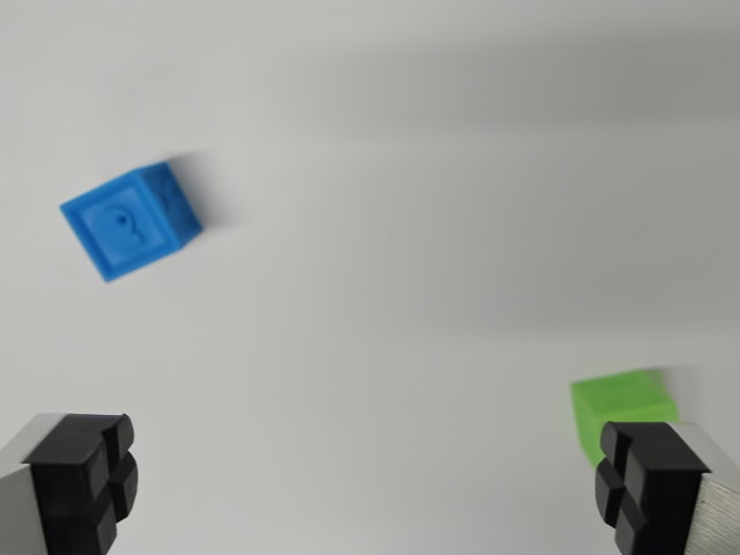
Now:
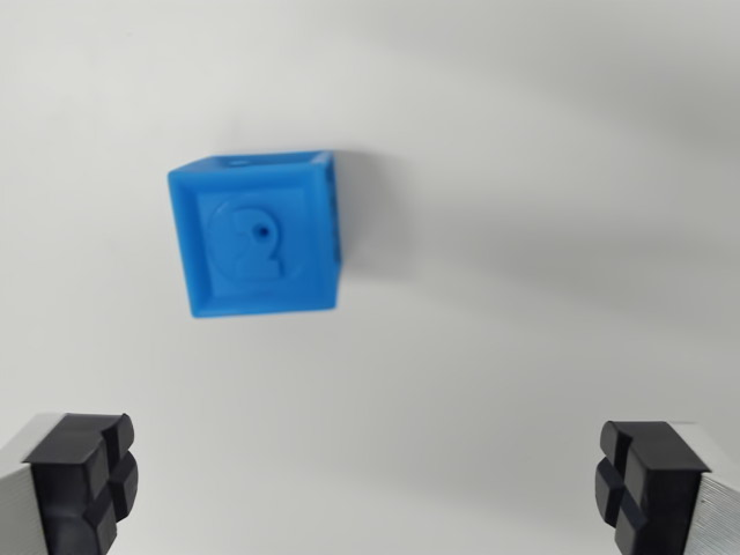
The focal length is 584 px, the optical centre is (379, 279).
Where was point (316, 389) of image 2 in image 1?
[220, 313]
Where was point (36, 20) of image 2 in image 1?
out of view
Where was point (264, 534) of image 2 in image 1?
[229, 421]
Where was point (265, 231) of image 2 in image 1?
[124, 219]
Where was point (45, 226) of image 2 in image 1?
[22, 267]
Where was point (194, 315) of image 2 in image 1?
[105, 280]
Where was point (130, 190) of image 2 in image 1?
[60, 228]
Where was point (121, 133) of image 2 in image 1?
[43, 196]
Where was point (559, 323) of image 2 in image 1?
[349, 217]
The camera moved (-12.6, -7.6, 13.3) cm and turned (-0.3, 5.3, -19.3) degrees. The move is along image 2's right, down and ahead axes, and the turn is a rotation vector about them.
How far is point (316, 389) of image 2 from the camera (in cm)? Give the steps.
Same point in image 1: (220, 313)
Lens distortion: small
With the camera's turn undone = (220, 313) rotated by (0.3, -5.3, 19.3) degrees = (159, 246)
Shift in x = 159 - 316 = -157 px
Pixels from centre = 159 - 379 = -220 px
Depth = (focal length * move right - pixels from centre * move ahead) / shift = (584 * (-12.6) - (-220) * 13.3) / (-157) = (-7358.4 - (-2926)) / (-157) = -4432.4 / (-157) = 28.2 cm
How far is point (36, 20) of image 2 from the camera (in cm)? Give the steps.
Same point in image 1: out of view, so can't triangulate
Estimated depth ~ 24.1 cm
